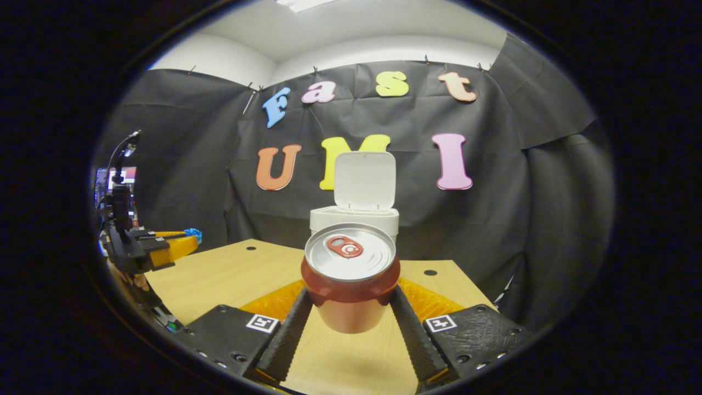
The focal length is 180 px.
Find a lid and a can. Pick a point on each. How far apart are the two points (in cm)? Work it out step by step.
Lid: at (364, 168), depth ≈ 52.2 cm
Can: at (349, 261), depth ≈ 10.2 cm
Gap across the image ≈ 16.7 cm
Depth gap = 52.2 - 10.2 = 42.0 cm
Straight-line distance = √(gap across the image² + depth gap²) = √(16.7² + 42.0²) = 45.2 cm
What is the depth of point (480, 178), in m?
0.634
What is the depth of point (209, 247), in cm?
85.2
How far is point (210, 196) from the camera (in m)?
0.866
